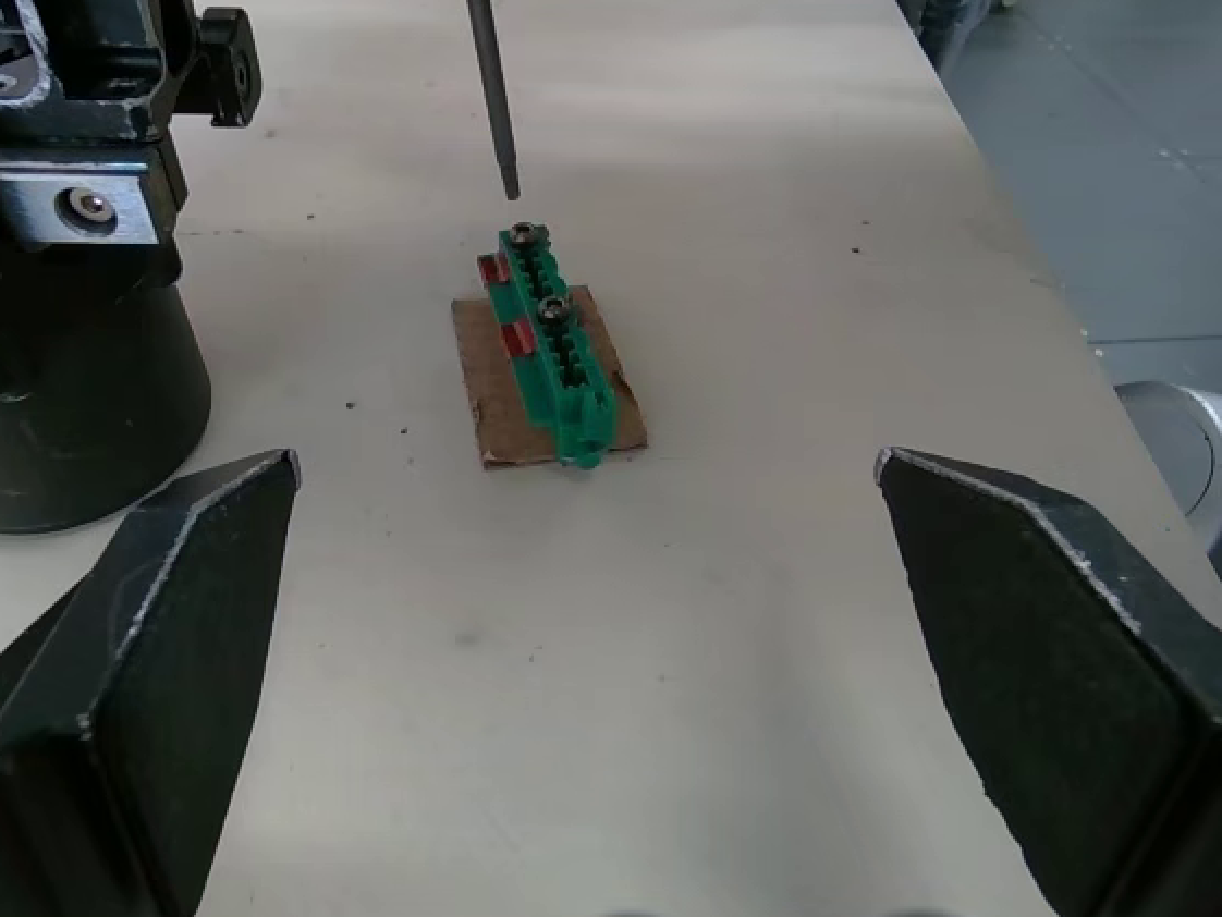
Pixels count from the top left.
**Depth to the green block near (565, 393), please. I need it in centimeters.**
13.1 cm

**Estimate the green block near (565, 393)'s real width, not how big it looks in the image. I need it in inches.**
0.5 in

